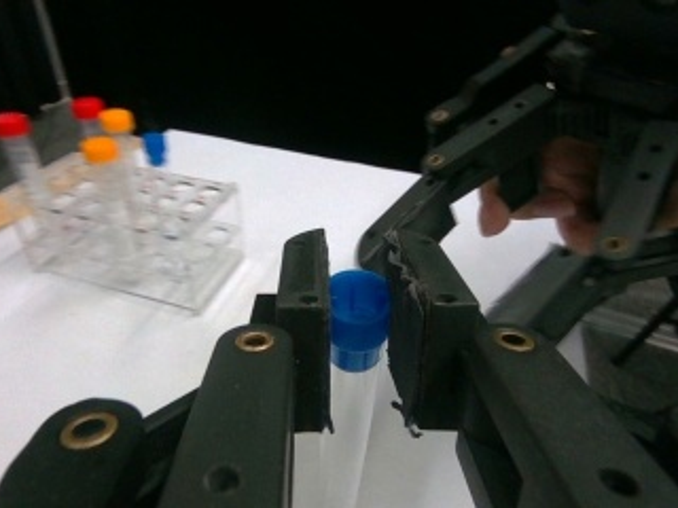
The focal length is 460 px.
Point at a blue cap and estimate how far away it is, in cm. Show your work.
Pixel: (359, 286)
Edges: (360, 269), (360, 371)
Span in the image = 371 - 269 = 102 px
Real span ~ 2.2 cm
Depth = focal length * real span / span in the image = 460 * 2.2 / 102 = 9.9 cm
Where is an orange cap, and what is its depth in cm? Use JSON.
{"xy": [96, 147], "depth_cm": 29.3}
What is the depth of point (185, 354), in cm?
31.2
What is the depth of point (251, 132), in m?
1.082
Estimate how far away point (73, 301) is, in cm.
35.0
